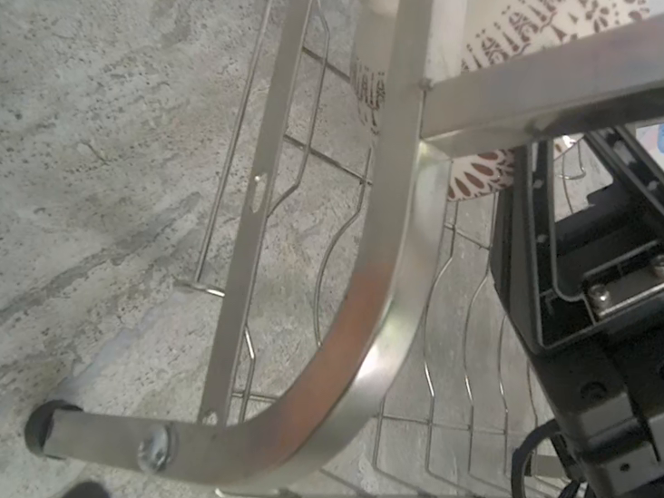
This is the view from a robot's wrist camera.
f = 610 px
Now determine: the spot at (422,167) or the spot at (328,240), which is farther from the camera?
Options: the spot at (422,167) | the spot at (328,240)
the spot at (328,240)
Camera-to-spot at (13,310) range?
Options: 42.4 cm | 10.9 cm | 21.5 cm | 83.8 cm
21.5 cm
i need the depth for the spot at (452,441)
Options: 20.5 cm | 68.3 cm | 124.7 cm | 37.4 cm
37.4 cm
